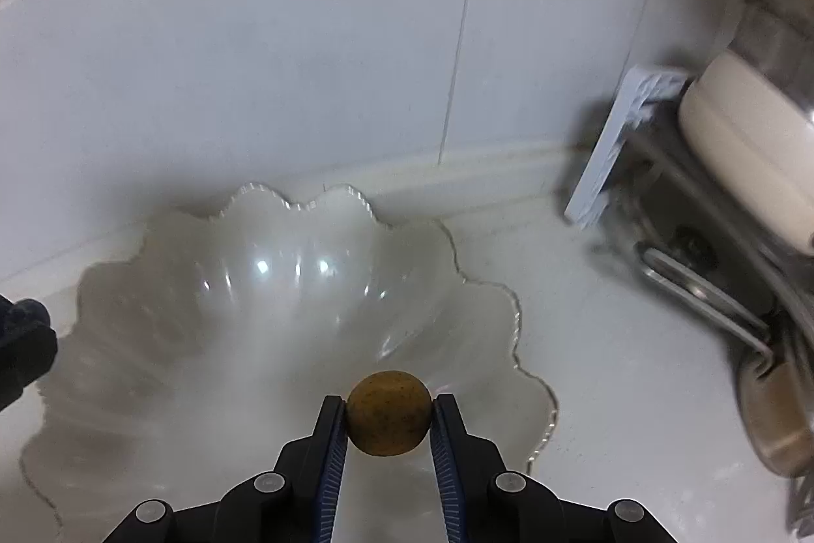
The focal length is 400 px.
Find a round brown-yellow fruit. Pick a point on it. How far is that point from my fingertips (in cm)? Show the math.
Where the fingertips would meet: at (392, 408), depth ≈ 12.9 cm
Round brown-yellow fruit: at (388, 407), depth ≈ 11.1 cm
Forward = object depth − fingertip depth = 11.1 − 12.9 = -1.8 cm
Right of the fingertips ≈ -0.1 cm
Down from the fingertips ≈ -0.5 cm
Straight-line distance = √(forward² + right² + down²) = √((-1.8)² + (-0.1)² + (-0.5)²) = 1.9 cm
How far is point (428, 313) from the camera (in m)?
0.242
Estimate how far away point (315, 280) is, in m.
0.263
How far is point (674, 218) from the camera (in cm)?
32.8
